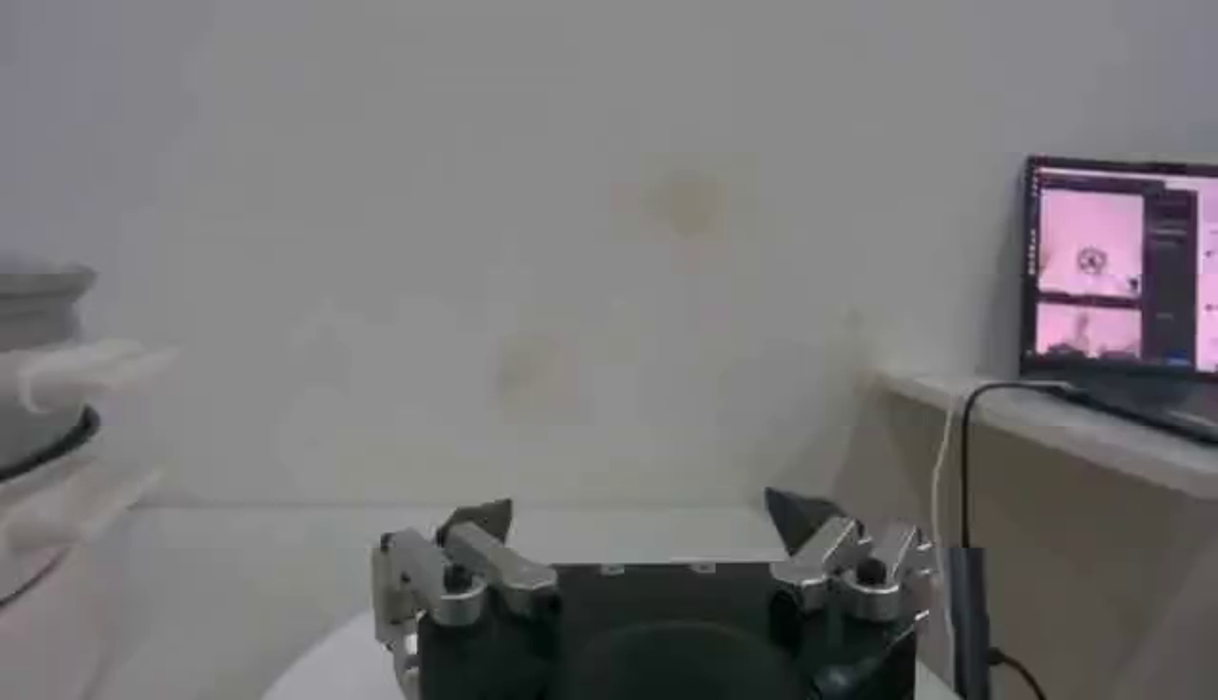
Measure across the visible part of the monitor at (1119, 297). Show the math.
Real size: about 22.8 cm
Endpoints: (1118, 372), (1122, 163)
Apparent size = sqrt((1122 - 1118)^2 + (372 - 163)^2) = 209 px
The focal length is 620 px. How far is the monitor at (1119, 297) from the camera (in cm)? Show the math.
Distance = focal length * real size / apparent size = 620 * 22.8 / 209 = 67.6 cm
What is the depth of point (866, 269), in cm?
66.0
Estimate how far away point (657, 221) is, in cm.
61.7
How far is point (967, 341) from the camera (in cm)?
69.4
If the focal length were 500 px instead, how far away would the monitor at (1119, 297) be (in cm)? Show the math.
Distance = focal length * real size / apparent size = 500 * 22.8 / 209 = 54.5 cm
